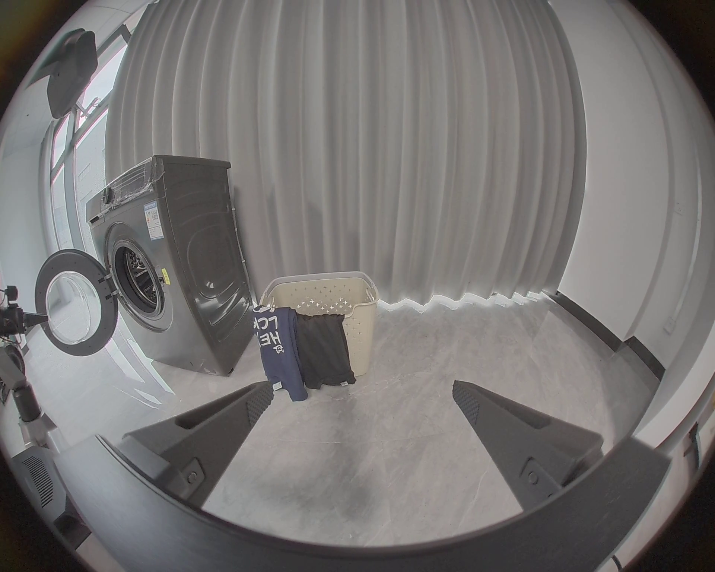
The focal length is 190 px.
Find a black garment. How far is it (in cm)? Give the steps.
Location: (321, 340)
Endpoints: (298, 352), (347, 345)
Apparent span = √((347 - 298)² + (352 - 345)²) = 49 px
Real span ≈ 15.1 cm
Depth = focal length · real span / apparent span = 190 · 15.1 / 49 = 58.6 cm
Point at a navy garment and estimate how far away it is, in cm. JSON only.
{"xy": [274, 326], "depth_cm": 51.5}
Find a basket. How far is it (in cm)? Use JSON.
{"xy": [351, 295], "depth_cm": 81.8}
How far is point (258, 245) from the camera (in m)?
0.997
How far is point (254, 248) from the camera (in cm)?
98.9
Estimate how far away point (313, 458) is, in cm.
44.7
